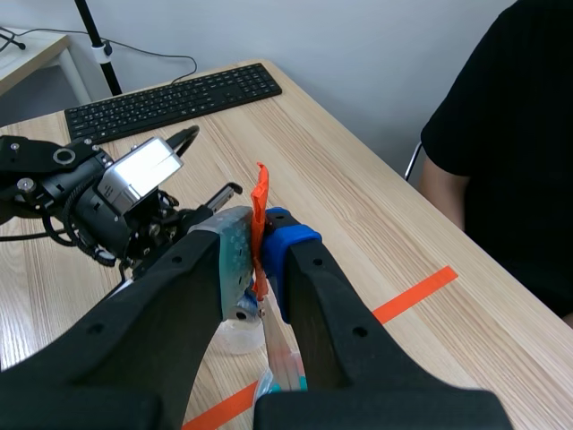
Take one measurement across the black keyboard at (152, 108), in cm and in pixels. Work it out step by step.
Physical size ≈ 41.9 cm
Opposite edges: (68, 130), (272, 78)
Apparent size = sqrt((272 - 68)^2 + (130 - 78)^2) = 211 px
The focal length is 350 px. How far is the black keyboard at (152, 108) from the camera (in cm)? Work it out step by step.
Distance from the camera = focal length * physical size / apparent size = 350 * 41.9 / 211 = 69.5 cm
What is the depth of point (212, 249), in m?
0.098
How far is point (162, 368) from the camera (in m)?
0.076
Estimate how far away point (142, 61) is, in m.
0.921
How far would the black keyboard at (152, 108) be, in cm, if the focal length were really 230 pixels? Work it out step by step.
Distance from the camera = focal length * physical size / apparent size = 230 * 41.9 / 211 = 45.7 cm
